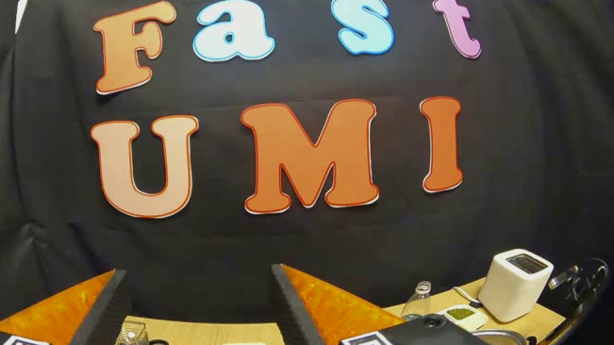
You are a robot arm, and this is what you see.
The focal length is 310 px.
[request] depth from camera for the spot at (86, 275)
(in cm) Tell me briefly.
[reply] About 72.6 cm from the camera.
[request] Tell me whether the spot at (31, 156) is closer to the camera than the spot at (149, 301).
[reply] Yes.
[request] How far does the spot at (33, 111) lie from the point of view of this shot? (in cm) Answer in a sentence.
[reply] It's roughly 61.4 cm from the lens.
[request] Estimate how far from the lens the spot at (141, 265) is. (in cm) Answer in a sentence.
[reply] That's 76.3 cm.
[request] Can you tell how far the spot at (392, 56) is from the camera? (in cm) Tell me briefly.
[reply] About 81.1 cm.
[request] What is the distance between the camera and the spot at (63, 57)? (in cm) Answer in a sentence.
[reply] Its depth is about 67.3 cm.
